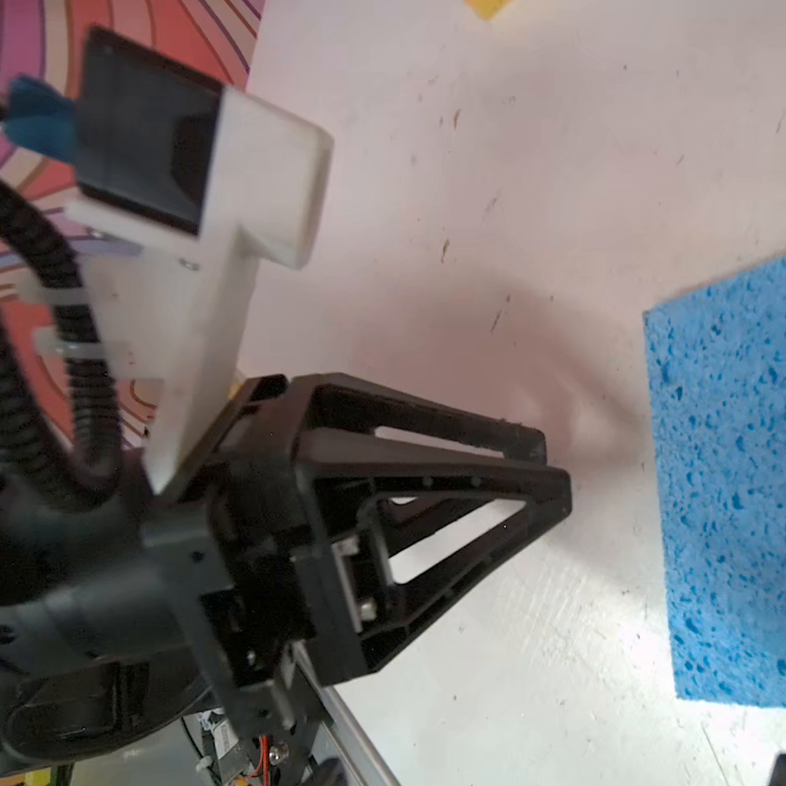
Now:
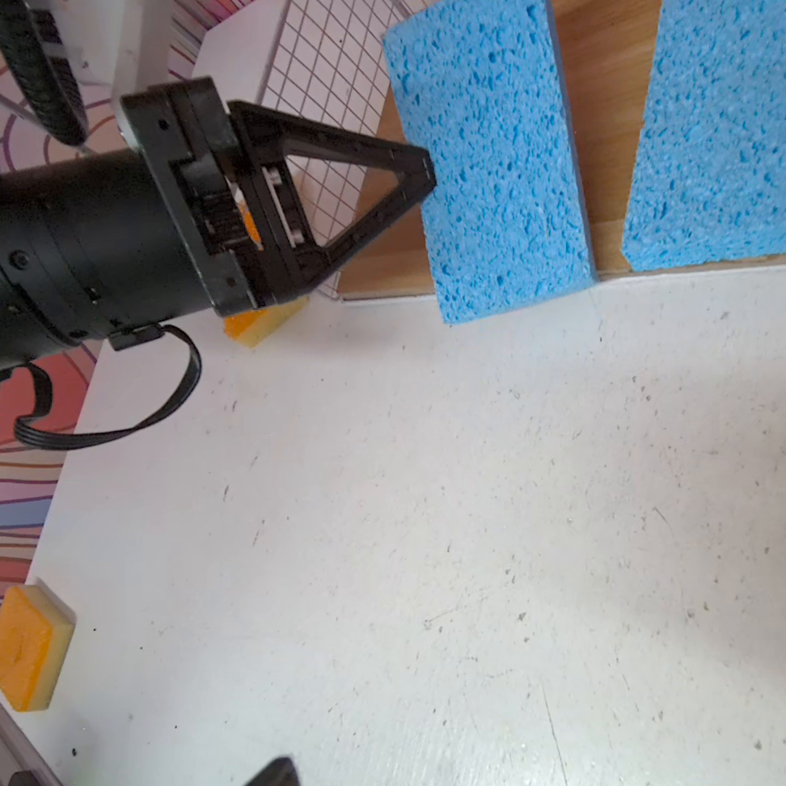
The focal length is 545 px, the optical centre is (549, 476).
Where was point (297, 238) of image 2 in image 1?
moved
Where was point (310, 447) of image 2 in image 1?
[599, 186]
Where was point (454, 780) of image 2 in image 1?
out of view
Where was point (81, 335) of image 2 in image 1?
moved
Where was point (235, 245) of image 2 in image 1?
moved
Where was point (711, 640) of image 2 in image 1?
out of view
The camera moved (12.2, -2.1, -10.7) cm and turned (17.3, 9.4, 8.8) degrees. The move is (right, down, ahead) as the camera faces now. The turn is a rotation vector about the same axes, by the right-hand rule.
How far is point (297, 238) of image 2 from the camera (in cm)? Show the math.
In image 1: it moved, so can't triangulate
Depth by eye ≈ 22.4 cm
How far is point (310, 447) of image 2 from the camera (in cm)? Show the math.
In image 1: (599, 186)
Lens distortion: small, but non-square pixels can throw off triangulation
Depth by eye ≈ 34.7 cm
